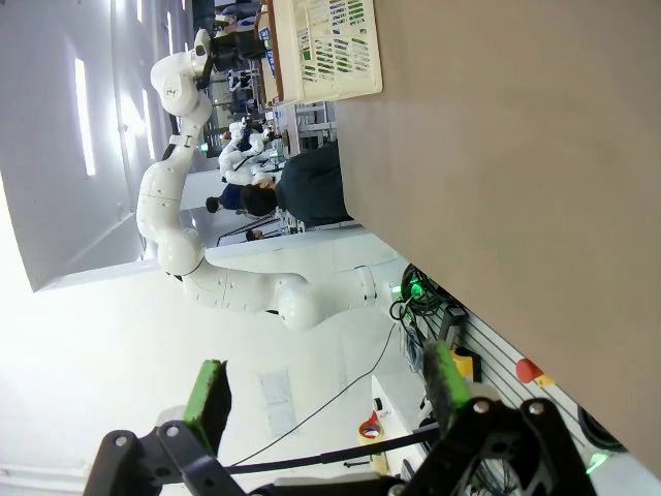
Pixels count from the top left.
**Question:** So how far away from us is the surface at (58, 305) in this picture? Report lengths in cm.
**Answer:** 174.0 cm

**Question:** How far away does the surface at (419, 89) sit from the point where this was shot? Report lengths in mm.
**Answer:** 541 mm

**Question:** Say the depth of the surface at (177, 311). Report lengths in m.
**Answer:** 1.911 m

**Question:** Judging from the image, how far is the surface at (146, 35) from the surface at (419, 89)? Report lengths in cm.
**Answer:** 525.1 cm

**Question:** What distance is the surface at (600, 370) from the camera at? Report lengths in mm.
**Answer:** 284 mm

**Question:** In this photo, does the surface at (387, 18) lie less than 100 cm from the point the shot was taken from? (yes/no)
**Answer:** Yes

